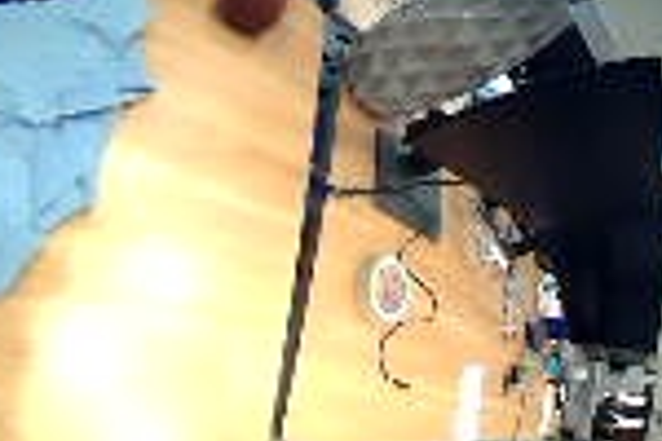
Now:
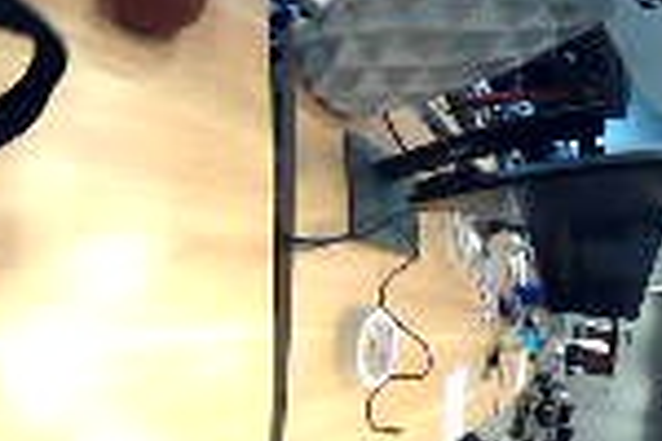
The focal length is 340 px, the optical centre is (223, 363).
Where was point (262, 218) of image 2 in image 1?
[301, 150]
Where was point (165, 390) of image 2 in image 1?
[200, 265]
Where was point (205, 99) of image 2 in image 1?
[262, 68]
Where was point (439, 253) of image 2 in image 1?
[459, 247]
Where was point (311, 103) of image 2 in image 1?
[352, 104]
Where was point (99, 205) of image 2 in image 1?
[174, 117]
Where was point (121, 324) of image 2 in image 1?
[175, 202]
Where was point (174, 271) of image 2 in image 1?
[222, 177]
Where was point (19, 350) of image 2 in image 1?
[94, 195]
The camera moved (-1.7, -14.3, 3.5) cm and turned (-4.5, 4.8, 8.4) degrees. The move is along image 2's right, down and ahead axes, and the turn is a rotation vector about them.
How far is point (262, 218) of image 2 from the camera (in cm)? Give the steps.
In image 1: (301, 150)
Lens distortion: too large to triangulate
Depth ≈ 32.6 cm
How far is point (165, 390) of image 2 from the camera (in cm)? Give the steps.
In image 1: (200, 265)
Lens distortion: small
Without the rotation = (200, 265) rotated by (4.5, -4.8, -8.4) degrees = (154, 241)
Disparity in y = 241 − 390 = -149 px
Pixels from centre = 241 − 363 = -122 px
Depth = (focal length × move down − pixels from centre × move ahead) / disparity = (340 × (-14.3) − (-122) × 3.5) / (-149) = (-4862 − (-427)) / (-149) = -4435 / (-149) = 29.8 cm
